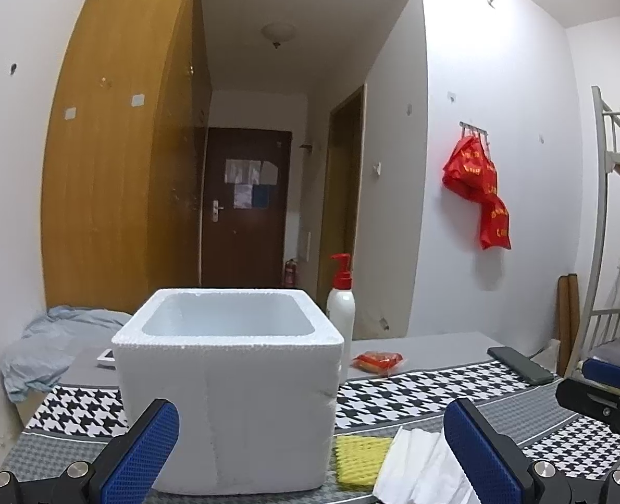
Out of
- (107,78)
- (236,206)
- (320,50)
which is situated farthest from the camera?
(236,206)

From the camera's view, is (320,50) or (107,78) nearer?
(107,78)

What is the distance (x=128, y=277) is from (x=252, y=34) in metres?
2.24

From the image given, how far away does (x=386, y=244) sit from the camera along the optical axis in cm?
184.1

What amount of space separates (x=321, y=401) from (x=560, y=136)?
100.12 inches

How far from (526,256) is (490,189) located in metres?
0.63

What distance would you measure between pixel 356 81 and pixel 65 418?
8.861 ft

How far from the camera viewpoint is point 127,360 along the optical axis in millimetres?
194

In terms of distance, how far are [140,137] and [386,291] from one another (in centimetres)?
152.2

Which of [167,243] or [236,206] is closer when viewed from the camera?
[167,243]

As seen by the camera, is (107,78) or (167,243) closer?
(107,78)

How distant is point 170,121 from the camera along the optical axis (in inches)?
61.47

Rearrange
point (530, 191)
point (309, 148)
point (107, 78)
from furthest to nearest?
point (309, 148)
point (530, 191)
point (107, 78)

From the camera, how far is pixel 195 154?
2822 millimetres

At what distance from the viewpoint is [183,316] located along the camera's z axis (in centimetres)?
35.2

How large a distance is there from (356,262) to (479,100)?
1.39 metres

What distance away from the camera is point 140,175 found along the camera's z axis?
125.5 centimetres

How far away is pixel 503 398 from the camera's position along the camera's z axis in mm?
418

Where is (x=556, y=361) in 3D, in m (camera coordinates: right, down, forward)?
(1.833, 0.712, 1.748)

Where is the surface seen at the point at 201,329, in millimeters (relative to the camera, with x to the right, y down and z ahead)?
(-129, 89, 357)

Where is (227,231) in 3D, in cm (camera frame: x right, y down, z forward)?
(-100.0, -27.2, 385.6)

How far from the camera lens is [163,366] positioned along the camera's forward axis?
0.657 feet

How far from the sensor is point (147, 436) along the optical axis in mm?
77
